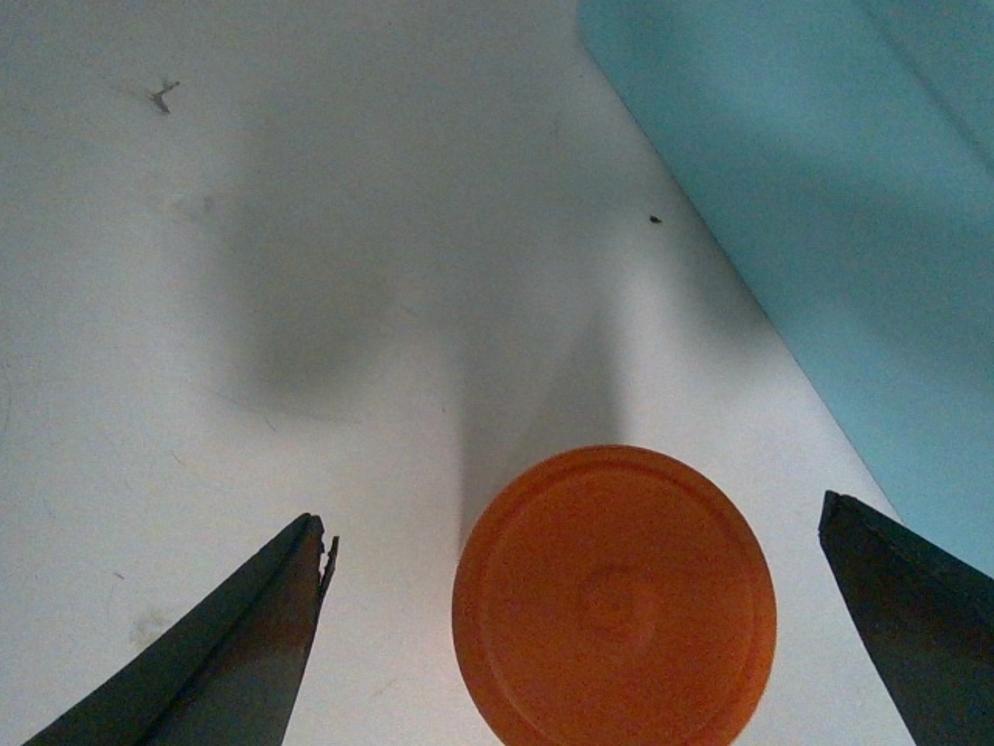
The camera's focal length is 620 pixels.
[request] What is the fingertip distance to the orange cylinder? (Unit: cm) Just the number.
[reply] 1.9
